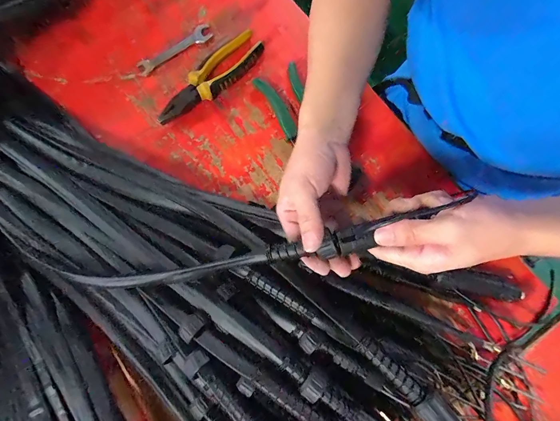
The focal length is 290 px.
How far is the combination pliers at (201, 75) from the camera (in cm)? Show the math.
Opposite edges: (157, 120), (259, 41)
Physical size across the view ≈ 19.8 cm
Size in pixels = sqrt((259 - 157)^2 + (120 - 41)^2) = 129 px
Distance = focal length * physical size / size in pixels = 290 * 19.8 / 129 = 44.5 cm
